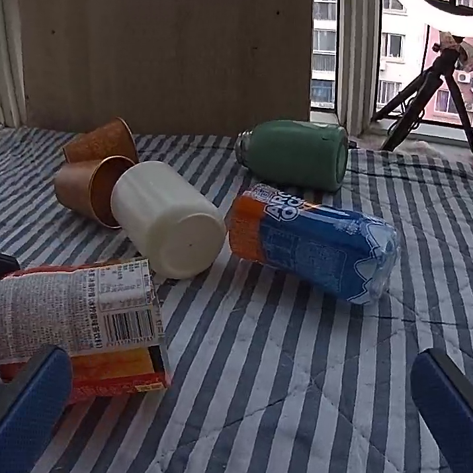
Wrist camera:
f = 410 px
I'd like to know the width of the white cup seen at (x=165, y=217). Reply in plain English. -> The width across the white cup seen at (x=165, y=217) works out to 6.7 centimetres.
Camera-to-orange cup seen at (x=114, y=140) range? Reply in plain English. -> The camera is separated from the orange cup seen at (x=114, y=140) by 48.9 centimetres.
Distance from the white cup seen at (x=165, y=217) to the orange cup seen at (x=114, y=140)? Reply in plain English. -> distance from the orange cup seen at (x=114, y=140) to the white cup seen at (x=165, y=217) is roughly 23.6 centimetres
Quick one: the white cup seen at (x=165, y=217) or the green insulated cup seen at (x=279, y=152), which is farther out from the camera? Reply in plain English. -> From the camera's viewpoint, the farther of the green insulated cup seen at (x=279, y=152) and the white cup seen at (x=165, y=217) is the green insulated cup.
